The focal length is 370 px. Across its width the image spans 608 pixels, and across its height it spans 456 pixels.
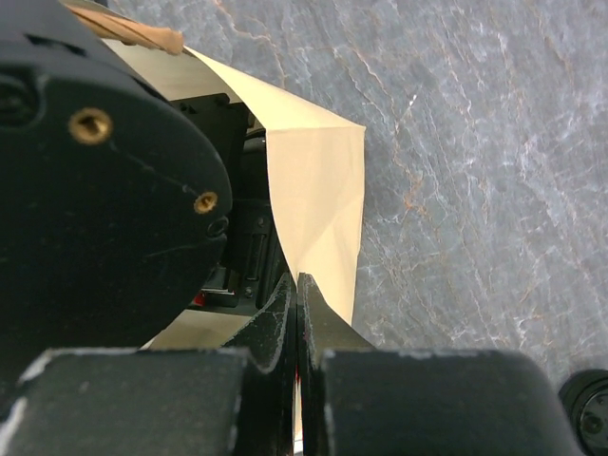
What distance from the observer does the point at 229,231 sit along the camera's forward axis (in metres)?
0.164

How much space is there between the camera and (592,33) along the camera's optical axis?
1.313 feet

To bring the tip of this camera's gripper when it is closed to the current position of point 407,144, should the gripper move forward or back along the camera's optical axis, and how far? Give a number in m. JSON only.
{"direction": "forward", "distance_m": 0.254}

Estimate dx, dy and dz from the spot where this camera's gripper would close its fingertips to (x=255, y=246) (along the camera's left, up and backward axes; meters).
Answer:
(0.018, 0.013, -0.010)

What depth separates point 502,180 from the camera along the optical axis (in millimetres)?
402

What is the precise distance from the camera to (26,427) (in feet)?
0.099

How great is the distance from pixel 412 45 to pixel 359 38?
0.058 m

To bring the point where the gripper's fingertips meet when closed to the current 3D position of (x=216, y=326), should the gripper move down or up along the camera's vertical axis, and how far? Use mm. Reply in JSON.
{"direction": "down", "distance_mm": 20}

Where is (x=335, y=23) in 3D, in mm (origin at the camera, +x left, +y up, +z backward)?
(-37, 224, -403)

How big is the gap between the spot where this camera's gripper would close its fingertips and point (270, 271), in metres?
0.014

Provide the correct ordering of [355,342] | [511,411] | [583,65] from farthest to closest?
[583,65] > [355,342] > [511,411]

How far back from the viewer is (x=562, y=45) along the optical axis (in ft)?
1.314

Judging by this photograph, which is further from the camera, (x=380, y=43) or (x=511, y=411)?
(x=380, y=43)

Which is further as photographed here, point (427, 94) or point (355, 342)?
point (427, 94)

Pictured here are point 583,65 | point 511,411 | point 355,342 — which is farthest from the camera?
point 583,65

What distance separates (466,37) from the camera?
0.402m

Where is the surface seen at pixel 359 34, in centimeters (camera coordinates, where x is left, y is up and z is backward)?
(-6.3, 21.2, -40.3)

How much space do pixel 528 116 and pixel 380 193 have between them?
0.600ft

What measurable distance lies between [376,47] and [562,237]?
29.1 cm

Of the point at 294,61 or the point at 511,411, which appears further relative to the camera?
the point at 294,61

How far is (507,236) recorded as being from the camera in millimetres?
402

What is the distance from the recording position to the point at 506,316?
1.321ft

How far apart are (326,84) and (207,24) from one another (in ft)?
0.480

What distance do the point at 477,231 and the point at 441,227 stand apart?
0.040 metres

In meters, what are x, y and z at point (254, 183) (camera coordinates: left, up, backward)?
(0.023, 0.021, -0.175)

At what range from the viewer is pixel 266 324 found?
9.3 centimetres

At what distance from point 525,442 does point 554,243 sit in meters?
0.453
